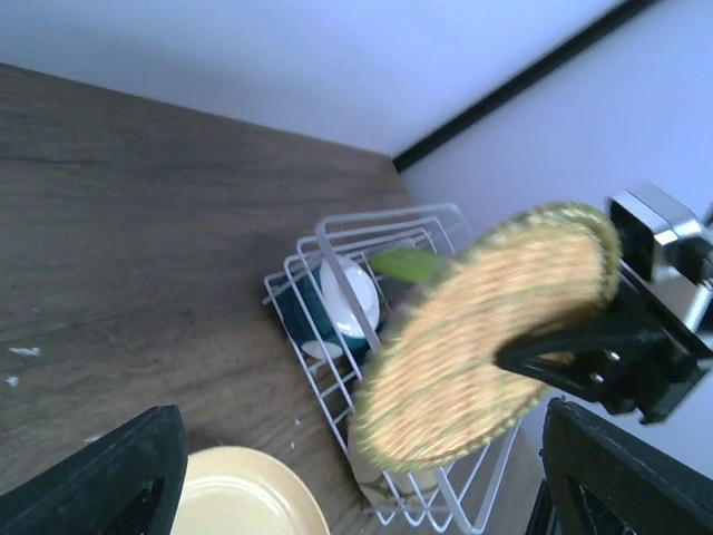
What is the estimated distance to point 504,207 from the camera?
87.2 cm

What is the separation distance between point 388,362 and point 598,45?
2.704ft

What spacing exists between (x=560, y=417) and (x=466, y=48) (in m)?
0.68

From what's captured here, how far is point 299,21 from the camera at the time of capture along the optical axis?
1.483 ft

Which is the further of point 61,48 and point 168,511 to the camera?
point 61,48

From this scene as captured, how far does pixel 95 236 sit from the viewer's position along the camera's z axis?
34.5cm

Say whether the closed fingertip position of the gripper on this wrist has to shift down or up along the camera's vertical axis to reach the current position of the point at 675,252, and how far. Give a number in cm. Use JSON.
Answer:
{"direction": "up", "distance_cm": 4.4}

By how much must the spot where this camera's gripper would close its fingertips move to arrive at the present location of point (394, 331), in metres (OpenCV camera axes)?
(0.014, -0.009, 0.095)

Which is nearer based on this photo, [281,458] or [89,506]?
[89,506]

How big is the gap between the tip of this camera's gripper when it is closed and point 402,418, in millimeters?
143

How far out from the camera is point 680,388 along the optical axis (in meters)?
0.25

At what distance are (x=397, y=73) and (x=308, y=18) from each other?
210mm

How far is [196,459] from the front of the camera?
0.988ft

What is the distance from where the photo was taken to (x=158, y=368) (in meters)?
0.34

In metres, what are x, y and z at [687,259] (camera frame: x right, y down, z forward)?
(0.168, -0.006, 0.222)

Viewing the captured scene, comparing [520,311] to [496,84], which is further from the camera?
[496,84]

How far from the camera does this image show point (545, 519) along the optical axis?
745mm

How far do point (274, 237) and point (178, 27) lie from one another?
229 millimetres

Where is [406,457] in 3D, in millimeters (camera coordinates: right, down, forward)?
(26, 106, 247)

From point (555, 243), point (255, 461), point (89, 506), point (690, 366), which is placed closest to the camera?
point (89, 506)

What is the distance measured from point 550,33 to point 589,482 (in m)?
0.83

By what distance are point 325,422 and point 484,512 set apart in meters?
0.18

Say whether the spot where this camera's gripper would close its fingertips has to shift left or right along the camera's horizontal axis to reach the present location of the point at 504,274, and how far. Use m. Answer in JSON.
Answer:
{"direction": "right", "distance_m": 0.069}

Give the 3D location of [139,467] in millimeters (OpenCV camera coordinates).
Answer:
(-39, 35, 76)

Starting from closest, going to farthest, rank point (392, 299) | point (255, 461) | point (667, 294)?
1. point (667, 294)
2. point (255, 461)
3. point (392, 299)

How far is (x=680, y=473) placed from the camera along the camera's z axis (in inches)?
2.41

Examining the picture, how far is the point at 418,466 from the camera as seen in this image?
257 mm
